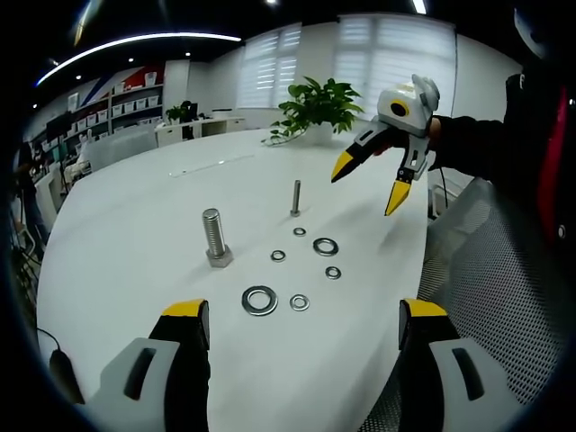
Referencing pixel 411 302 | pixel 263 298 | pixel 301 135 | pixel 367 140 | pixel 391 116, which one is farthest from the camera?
pixel 301 135

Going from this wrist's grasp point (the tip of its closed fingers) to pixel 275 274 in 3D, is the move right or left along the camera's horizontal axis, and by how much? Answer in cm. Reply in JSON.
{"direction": "left", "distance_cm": 3.0}

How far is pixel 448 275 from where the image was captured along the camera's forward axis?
0.660ft

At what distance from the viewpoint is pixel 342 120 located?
0.75 metres

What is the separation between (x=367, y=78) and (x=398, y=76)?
42.8 centimetres

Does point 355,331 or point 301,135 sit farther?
point 301,135

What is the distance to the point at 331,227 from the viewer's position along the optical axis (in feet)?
0.99

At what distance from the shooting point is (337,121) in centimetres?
75.4

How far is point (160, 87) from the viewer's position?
2734 mm

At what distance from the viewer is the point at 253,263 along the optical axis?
22.0cm

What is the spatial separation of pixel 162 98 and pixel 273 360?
5223mm

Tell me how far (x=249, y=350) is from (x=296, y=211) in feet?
0.74

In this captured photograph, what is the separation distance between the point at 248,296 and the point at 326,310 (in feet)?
0.26

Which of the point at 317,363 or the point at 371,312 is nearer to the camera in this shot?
the point at 317,363

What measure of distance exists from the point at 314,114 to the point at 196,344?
85.3cm

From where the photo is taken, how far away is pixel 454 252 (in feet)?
0.72

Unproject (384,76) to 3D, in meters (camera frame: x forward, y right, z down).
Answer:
(1.757, 1.102, -1.862)

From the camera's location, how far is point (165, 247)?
21.8 cm

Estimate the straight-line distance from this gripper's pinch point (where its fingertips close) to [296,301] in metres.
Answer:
0.07

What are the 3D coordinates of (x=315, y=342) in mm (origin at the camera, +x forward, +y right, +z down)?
(145, 14, 108)

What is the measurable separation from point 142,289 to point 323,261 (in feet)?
0.75

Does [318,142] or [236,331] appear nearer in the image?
[236,331]

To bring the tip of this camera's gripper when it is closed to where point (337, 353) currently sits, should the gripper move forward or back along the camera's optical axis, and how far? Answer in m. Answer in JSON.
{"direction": "forward", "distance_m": 0.021}

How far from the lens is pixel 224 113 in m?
3.13

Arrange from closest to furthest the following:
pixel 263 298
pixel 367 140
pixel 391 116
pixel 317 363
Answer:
pixel 317 363, pixel 263 298, pixel 391 116, pixel 367 140

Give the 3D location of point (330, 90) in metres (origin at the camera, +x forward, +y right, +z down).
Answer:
(0.688, 0.138, -0.573)

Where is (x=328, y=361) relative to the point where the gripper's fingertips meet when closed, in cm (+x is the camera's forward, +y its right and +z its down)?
(1.4, 2.2, 6.1)
